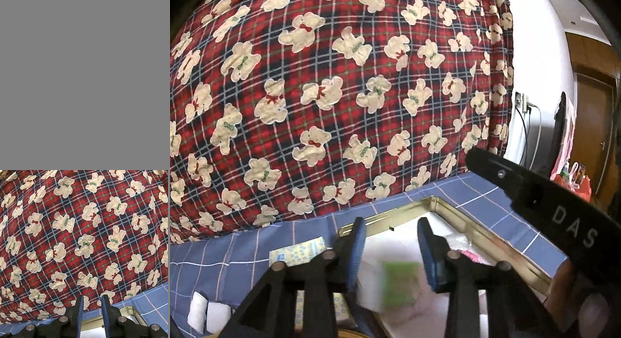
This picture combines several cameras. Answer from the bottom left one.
Operator: Depth to the point at (87, 271), please.
Robot: 14.2 in.
Operator: What is the distance between the camera and the point at (62, 274)?
Robot: 14.0 in.
Operator: Under 30 in from the camera, the point at (159, 292)? Answer yes or no.
Robot: Yes.
Operator: What is the distance between the point at (8, 203) and the point at (12, 276), measured point to point?
Robot: 11.5 in.
Operator: the depth at the point at (132, 265)?
Robot: 13.9 in.
Operator: Distance of the point at (132, 265) relative to the point at (62, 274)?
Robot: 9.5 in.
Operator: how far is the point at (87, 271) from the point at (159, 292) in real life
Robot: 11.0 in.
